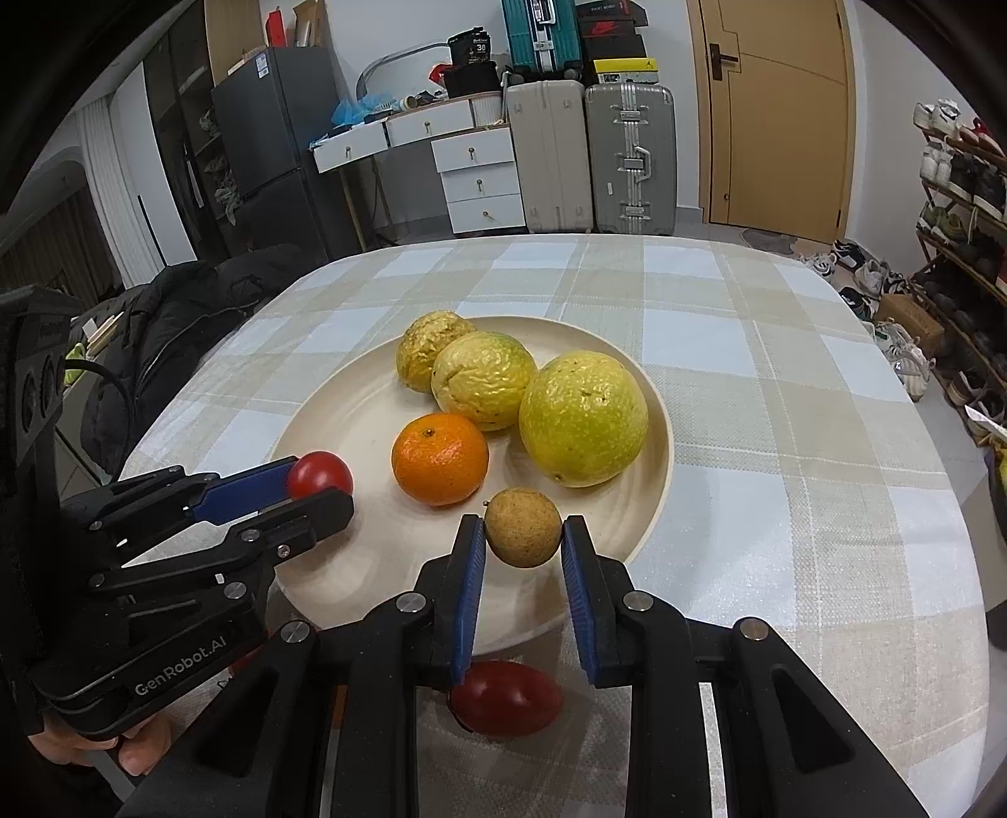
How far are the orange located at (440, 459) and the small brown round fruit located at (523, 528) from each other? Measure in millimetres. Digits only.
63

is the orange located at (440, 459) thinner than 93 millimetres across
(yes/no)
Yes

How distant is the red tomato located at (322, 472) from the cream plate located at (332, 435)? Measure in millimetres. Digits only.
88

